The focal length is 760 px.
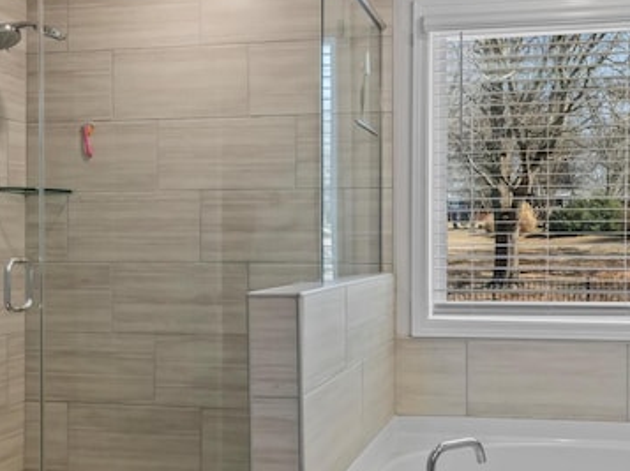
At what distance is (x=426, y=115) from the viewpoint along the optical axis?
9.86ft

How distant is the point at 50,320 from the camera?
8.71 feet

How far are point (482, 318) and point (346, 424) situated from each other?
85 centimetres

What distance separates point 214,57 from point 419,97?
0.88 m

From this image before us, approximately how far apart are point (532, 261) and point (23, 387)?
1.90 meters

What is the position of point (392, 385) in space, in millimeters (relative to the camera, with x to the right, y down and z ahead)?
(314, 600, 3017)

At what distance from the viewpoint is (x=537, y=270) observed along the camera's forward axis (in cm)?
294

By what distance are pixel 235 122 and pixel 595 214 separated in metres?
1.42

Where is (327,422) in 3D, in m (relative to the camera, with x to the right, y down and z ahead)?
(0.04, 0.54, 2.18)

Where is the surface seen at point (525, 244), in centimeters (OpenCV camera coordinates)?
(84, 4, 295)

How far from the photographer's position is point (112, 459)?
264 centimetres

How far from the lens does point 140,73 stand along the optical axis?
2564 mm

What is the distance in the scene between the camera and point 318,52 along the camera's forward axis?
2.45 meters

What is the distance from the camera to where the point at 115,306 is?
2638 millimetres

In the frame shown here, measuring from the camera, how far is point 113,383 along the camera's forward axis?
265cm

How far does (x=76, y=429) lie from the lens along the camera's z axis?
8.66 feet

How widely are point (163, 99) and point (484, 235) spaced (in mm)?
1332

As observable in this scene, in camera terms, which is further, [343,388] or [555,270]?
[555,270]

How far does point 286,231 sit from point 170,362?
599 millimetres

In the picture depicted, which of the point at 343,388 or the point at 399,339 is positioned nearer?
the point at 343,388
